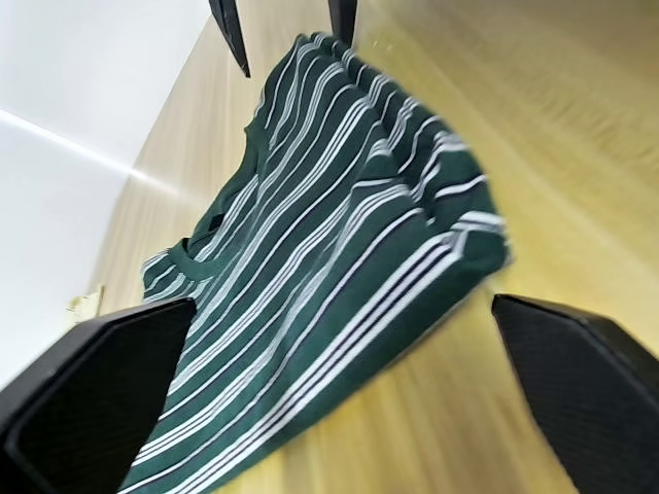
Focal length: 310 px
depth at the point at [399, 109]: 16 centimeters.
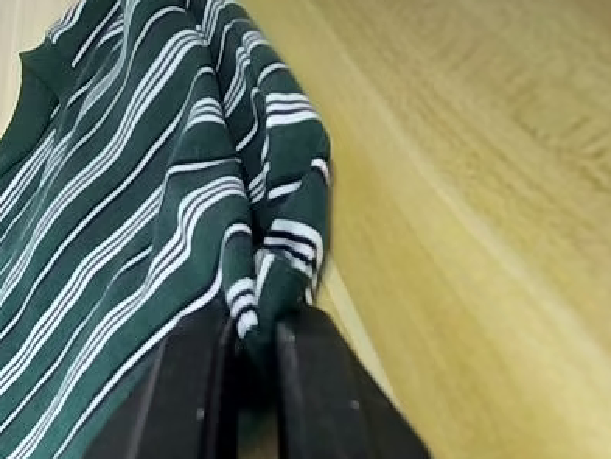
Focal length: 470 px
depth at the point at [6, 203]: 23 centimeters.
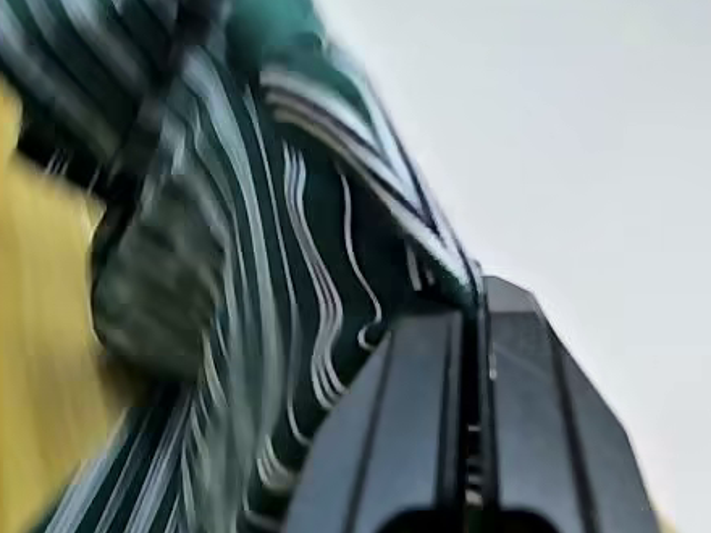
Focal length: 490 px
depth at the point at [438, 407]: 7 centimeters.
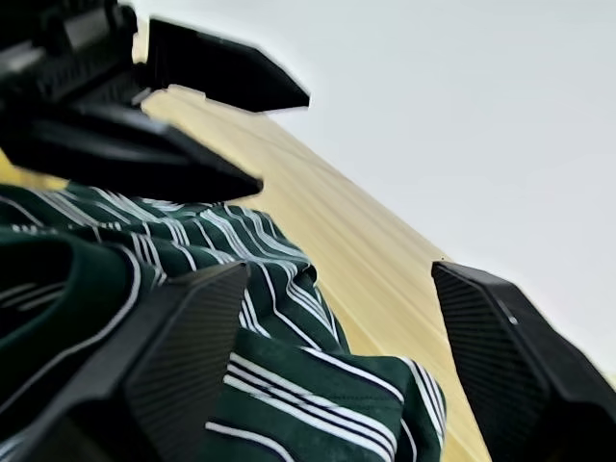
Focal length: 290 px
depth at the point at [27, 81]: 9 centimeters.
